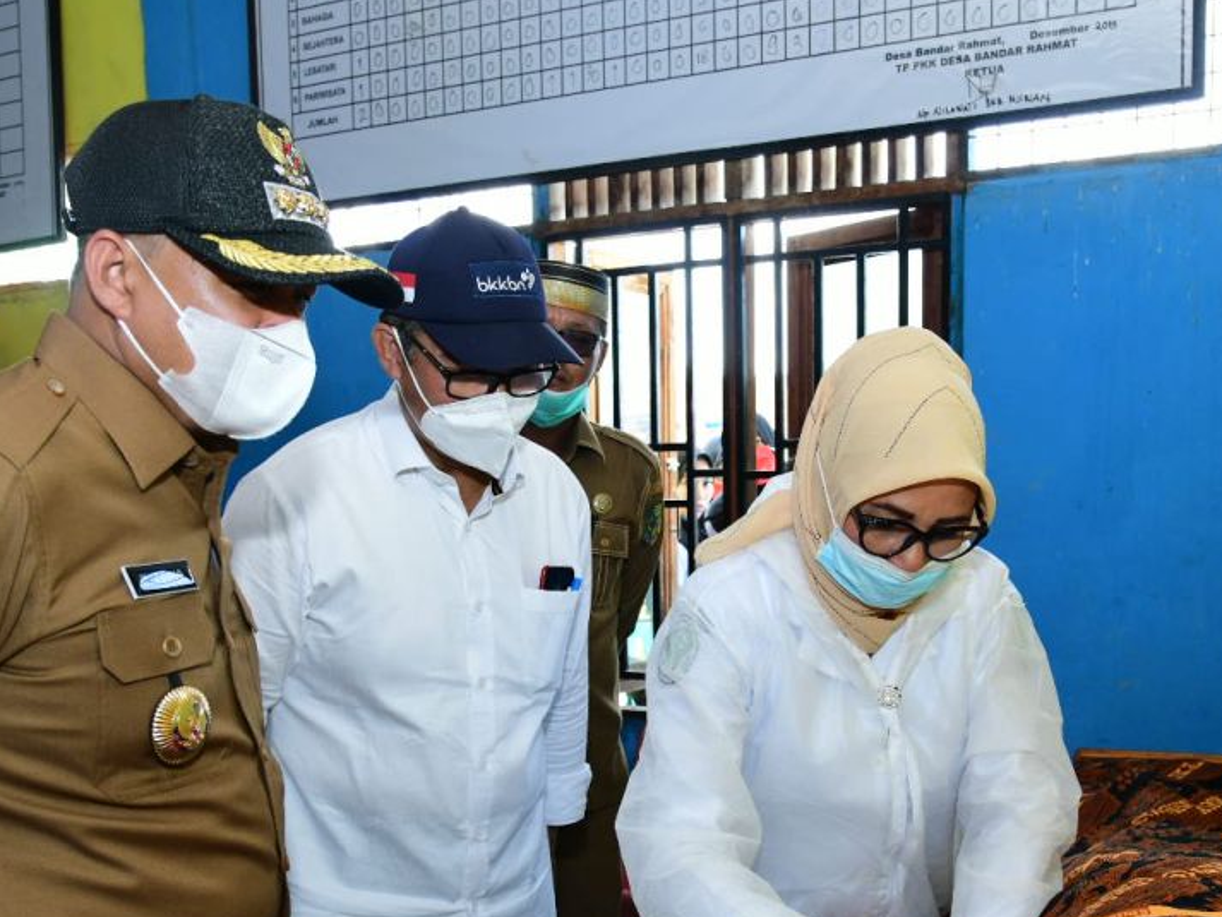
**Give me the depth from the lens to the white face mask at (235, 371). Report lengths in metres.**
about 1.45 m

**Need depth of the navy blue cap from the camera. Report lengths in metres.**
about 1.83 m

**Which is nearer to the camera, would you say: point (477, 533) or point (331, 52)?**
point (477, 533)

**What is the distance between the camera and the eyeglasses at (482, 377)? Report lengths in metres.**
about 1.84 m

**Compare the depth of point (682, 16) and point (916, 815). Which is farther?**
point (682, 16)

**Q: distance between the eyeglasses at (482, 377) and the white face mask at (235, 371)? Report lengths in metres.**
about 0.44 m

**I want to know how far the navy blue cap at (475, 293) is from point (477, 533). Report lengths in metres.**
about 0.27 m

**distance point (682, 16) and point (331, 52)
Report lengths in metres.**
about 0.80 m

